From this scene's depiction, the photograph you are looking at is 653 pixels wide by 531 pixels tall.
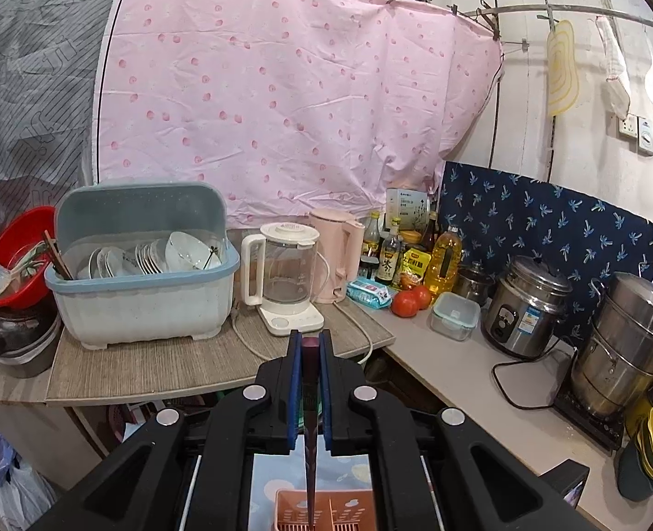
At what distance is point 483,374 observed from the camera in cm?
61.9

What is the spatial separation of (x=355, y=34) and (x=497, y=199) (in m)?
0.797

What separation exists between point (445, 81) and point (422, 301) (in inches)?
32.78

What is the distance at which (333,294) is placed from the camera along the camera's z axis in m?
0.798

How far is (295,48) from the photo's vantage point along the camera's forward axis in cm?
61.3

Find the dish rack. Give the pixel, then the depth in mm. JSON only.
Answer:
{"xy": [139, 287], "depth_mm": 411}

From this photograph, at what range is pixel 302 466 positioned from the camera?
387 millimetres

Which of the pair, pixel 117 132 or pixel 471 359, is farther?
pixel 471 359

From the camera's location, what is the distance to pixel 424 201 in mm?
1186

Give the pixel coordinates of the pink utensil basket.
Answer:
(325, 525)

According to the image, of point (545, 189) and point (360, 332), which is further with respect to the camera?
point (545, 189)

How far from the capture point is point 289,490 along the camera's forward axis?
0.764 ft

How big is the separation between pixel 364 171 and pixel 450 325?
58.4 centimetres

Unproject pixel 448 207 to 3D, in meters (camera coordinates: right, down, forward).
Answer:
(0.548, -0.258, 1.177)

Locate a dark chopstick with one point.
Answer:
(309, 430)

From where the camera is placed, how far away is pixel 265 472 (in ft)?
1.193

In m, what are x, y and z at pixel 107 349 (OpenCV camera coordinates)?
(-0.453, 0.177, 0.444)

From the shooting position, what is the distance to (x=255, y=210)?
30.54 inches

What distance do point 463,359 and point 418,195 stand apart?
74.0cm

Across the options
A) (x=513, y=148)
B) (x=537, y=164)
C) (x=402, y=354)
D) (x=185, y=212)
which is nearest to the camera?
(x=185, y=212)
